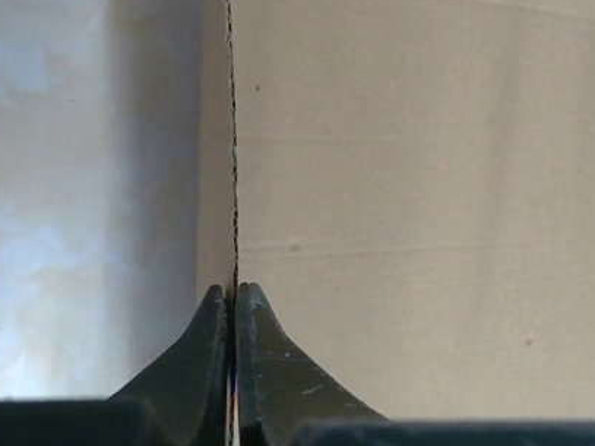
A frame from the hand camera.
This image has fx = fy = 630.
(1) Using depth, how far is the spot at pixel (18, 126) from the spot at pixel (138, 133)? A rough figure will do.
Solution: roughly 4 cm
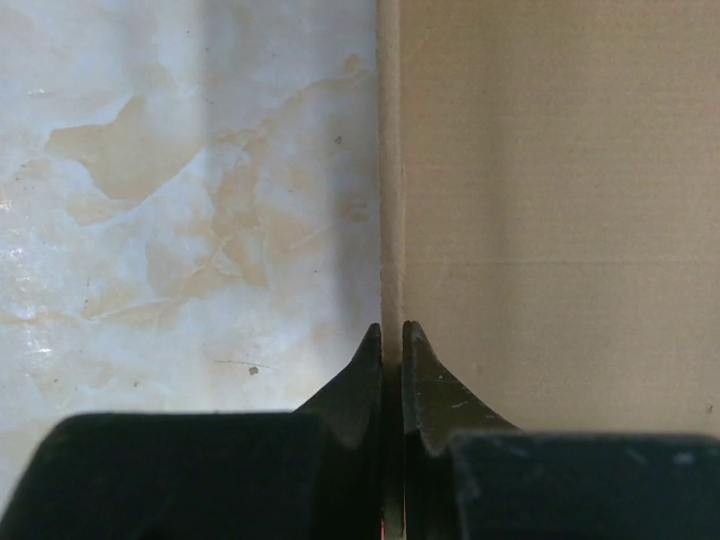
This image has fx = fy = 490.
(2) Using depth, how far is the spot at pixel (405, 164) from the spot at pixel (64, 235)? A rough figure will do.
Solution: roughly 11 cm
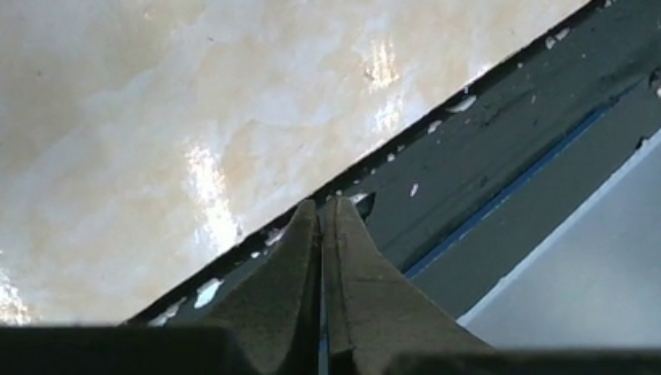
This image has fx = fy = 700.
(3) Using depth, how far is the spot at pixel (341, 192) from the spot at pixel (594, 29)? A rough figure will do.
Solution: roughly 16 cm
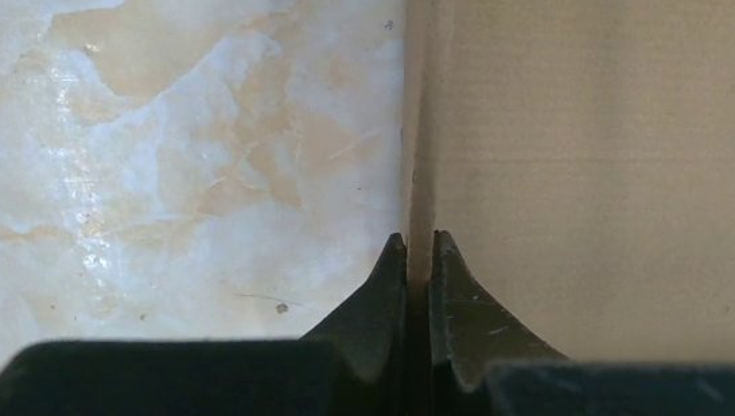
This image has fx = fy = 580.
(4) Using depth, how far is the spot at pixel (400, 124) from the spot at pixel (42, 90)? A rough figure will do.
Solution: roughly 10 cm
